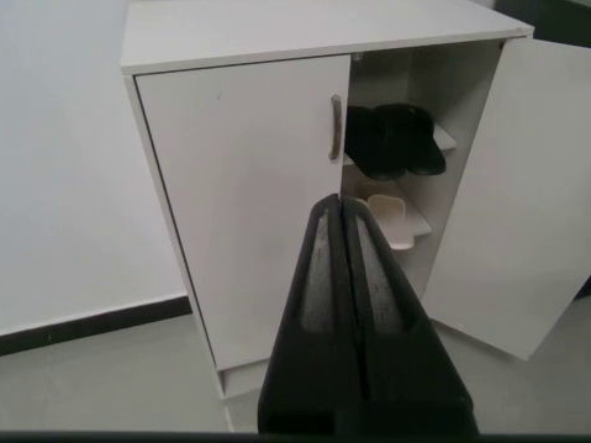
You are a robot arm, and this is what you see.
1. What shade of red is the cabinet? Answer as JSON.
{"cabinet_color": "white", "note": "The cabinet is white, not red."}
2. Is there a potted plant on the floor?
No, there is no potted plant on the floor.
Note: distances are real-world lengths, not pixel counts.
3. So how far is the point at column 22, row 360 from the point at column 227, row 17? Answer in a sentence.
It comes to 955 millimetres.
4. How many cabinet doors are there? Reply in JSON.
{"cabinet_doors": 2}
5. How far is the closed door at column 247, row 184 from where the picture was taken? Answer in a sentence.
The closed door at column 247, row 184 sits about 538 millimetres away.
6. How far would I have to move to get from the point at column 214, row 348 to the closed door at column 247, row 184 in a straight line? Tell me briefly.
~366 millimetres
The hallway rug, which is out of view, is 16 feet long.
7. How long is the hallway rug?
The hallway rug is 16 feet long.
